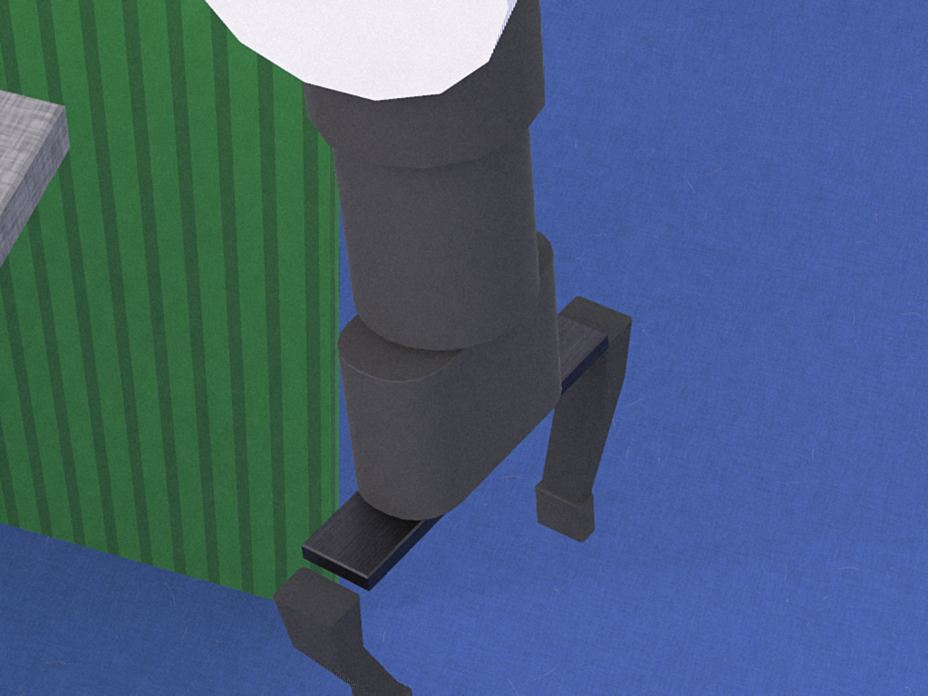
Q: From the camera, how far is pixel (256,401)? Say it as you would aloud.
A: One hundred seventy-four centimetres
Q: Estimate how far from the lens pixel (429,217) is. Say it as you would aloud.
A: Sixty centimetres
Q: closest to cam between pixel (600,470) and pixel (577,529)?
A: Pixel (577,529)
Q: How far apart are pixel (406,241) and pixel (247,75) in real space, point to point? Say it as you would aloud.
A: Ninety centimetres
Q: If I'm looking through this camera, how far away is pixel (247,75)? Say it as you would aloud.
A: One hundred forty-nine centimetres
